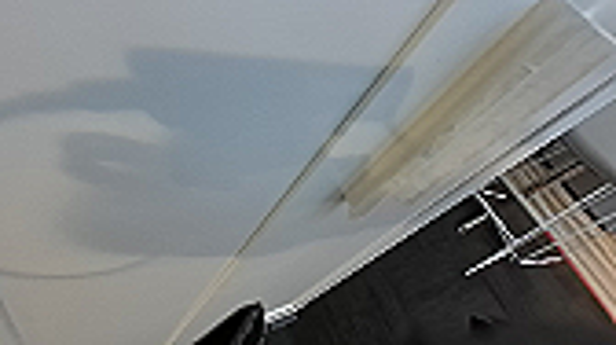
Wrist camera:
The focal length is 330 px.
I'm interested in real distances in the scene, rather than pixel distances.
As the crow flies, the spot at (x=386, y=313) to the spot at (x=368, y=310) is 3.6 inches.
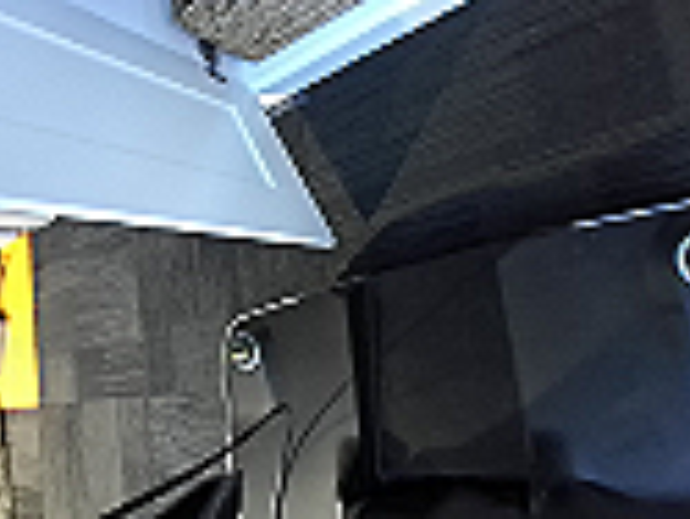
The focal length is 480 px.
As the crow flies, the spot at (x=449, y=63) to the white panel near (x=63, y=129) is 24.2 inches.
